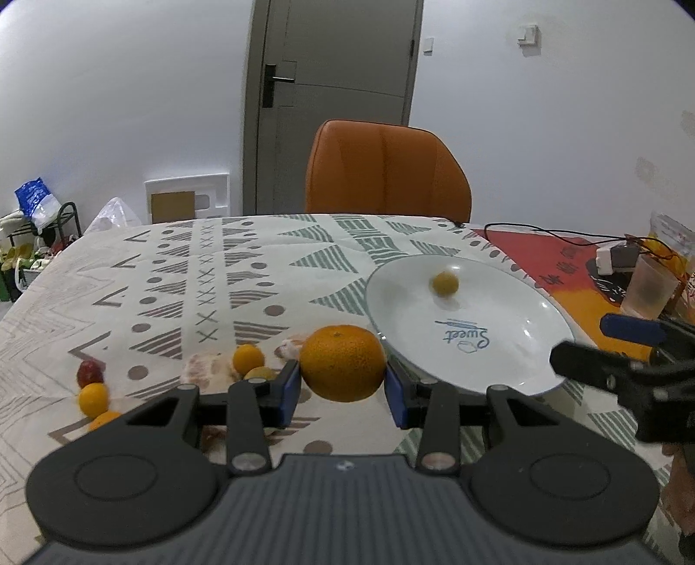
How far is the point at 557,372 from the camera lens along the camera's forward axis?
13.3cm

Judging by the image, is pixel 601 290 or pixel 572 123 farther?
pixel 572 123

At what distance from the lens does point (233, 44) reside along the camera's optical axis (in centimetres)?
114.9

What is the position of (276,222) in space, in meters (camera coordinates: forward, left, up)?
(0.479, 0.105, 0.103)

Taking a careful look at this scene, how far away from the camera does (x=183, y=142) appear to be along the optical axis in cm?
134.3

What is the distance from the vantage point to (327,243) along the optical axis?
42.9 centimetres

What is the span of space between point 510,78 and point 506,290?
104.0 cm

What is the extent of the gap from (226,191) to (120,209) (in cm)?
56.5

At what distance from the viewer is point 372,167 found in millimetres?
770

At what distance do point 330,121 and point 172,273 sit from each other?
0.57 metres

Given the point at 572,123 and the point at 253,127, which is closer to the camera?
the point at 572,123

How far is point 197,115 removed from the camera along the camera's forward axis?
4.254 ft

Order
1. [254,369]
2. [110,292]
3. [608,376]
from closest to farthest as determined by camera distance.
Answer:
[608,376] < [254,369] < [110,292]

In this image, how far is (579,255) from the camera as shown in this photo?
567 mm

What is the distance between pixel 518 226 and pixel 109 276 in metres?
0.78

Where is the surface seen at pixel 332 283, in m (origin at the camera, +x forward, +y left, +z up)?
(0.343, 0.013, 0.007)

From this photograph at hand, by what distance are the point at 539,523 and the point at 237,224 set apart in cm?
49.2

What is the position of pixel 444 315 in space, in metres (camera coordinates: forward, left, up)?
(0.312, -0.100, -0.026)

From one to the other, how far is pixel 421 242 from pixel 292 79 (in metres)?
1.36

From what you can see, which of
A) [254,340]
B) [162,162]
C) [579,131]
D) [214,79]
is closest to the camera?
[254,340]

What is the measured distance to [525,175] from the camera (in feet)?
3.09

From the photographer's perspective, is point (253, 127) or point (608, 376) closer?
point (608, 376)

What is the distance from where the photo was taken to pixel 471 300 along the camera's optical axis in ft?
1.09
